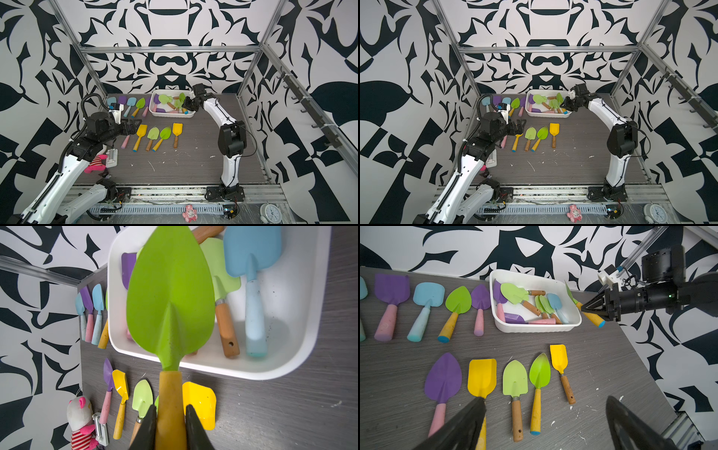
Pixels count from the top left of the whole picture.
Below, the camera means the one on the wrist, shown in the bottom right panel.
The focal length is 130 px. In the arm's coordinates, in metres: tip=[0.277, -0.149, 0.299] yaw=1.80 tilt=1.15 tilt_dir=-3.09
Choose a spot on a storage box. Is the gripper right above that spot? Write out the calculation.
Storage box: pixel (534, 327)
Going straight down, the gripper lands at: (500, 425)
Gap right in the picture: about 0.053 m
Gap up in the picture: about 0.249 m
Picture right, in the arm's axes = (cos(yaw), sin(yaw)) = (cos(1.80), sin(1.80)) = (-0.227, 0.974)
Picture up, in the arm's axes = (-sin(yaw), cos(yaw)) = (-0.974, -0.227)
Move = gap right * picture right + gap up * picture up = 0.053 * (-0.227, 0.974) + 0.249 * (-0.974, -0.227) = (-0.255, -0.005) m
Goal = tip + move = (0.277, -0.149) + (-0.255, -0.005) = (0.022, -0.154) m
Length of the move = sqrt((-0.255)^2 + (-0.005)^2) = 0.255 m
Lined up (within 0.02 m)? 0.255 >= 0.02, so no
